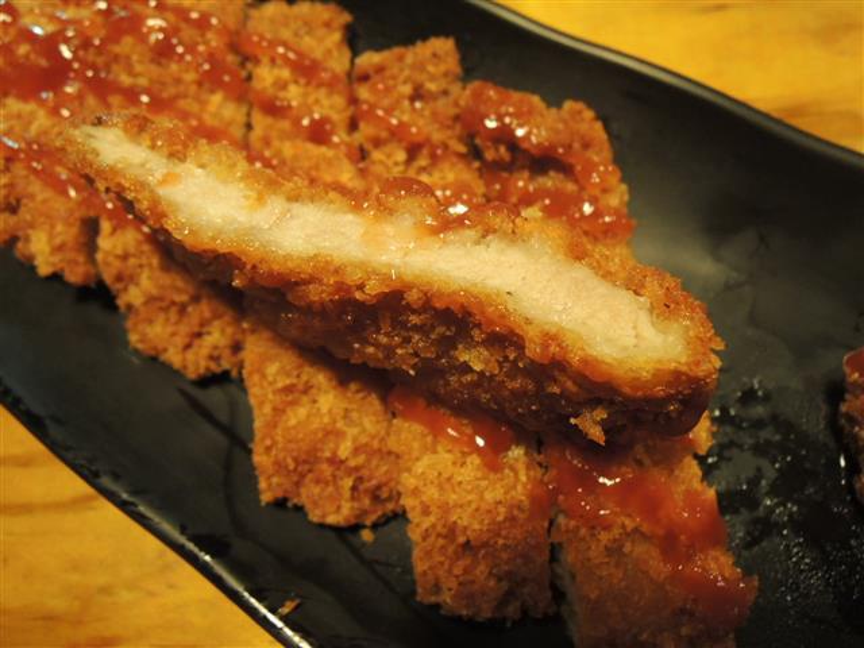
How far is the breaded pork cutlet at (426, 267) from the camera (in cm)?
12.9
